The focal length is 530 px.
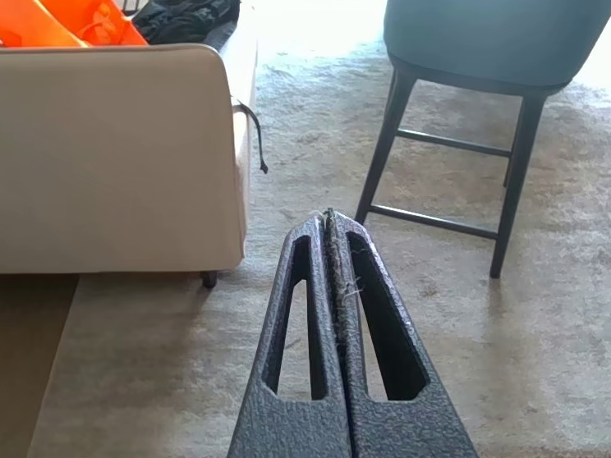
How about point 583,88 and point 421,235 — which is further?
point 583,88

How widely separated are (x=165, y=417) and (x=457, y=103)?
140.4 centimetres

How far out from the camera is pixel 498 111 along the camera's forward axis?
6.052 feet

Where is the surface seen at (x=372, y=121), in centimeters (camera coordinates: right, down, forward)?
(21.8, -35.0, 177.7)

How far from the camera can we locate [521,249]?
1.419m

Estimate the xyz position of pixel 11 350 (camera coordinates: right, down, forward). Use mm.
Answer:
(-679, 280, 1177)

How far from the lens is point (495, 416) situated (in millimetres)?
1100

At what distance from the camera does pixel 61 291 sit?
50.86 inches

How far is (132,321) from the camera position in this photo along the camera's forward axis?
123.1cm

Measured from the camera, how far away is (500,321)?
1261 mm

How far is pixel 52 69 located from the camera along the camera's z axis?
801 mm

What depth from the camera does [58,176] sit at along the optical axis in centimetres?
95.3

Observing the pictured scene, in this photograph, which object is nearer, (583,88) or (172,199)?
(172,199)

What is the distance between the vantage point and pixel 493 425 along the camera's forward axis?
1086 mm

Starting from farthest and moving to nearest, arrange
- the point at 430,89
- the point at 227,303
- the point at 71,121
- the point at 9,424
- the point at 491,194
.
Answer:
the point at 430,89
the point at 491,194
the point at 227,303
the point at 9,424
the point at 71,121

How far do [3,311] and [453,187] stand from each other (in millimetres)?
1254

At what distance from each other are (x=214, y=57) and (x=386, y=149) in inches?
21.18

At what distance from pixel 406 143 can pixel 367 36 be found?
2.216 ft

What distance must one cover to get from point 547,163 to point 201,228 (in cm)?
113.4

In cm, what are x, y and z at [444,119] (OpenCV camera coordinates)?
(46.1, -36.2, 180.3)

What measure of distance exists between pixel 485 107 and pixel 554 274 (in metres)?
0.725

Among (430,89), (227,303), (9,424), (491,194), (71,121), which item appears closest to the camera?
(71,121)

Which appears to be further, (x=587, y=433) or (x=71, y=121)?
(x=587, y=433)
